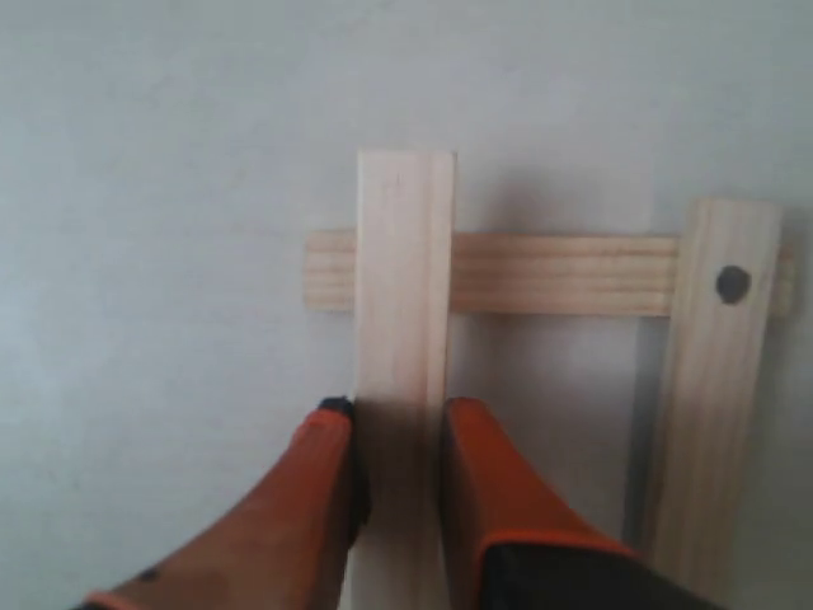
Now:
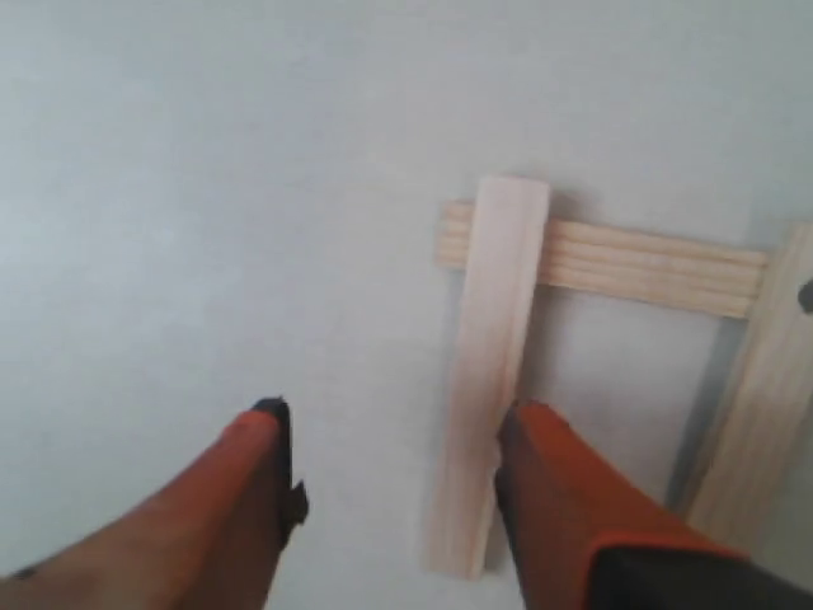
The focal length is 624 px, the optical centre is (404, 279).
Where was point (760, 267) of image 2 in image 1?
[670, 255]
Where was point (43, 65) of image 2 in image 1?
out of view
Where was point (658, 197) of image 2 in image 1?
[552, 194]
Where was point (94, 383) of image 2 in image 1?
out of view
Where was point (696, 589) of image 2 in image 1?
on the gripper
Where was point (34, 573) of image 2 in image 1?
on the gripper
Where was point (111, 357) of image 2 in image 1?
out of view
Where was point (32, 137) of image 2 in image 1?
out of view
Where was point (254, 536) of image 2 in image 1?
on the gripper
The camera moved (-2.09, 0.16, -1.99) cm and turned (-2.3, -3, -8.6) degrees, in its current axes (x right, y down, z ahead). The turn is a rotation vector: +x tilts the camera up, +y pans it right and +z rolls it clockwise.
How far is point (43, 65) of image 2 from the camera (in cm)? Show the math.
Match in image 1: out of view, so can't triangulate
Depth: about 16.8 cm
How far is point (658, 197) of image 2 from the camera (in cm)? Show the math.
Match in image 1: (552, 194)
Lens distortion: small
With the camera's turn undone = (552, 194) rotated by (2.3, 3, 8.6) degrees = (601, 193)
Shift in x = 601 - 658 = -57 px
Pixels from centre = 601 - 404 = 197 px
Depth = (focal length * move right - pixels from centre * move ahead) / shift = (624 * (-2.09) - 197 * (-1.99)) / (-57) = (-1304.16 - (-392.03)) / (-57) = -912.13 / (-57) = 16.0 cm
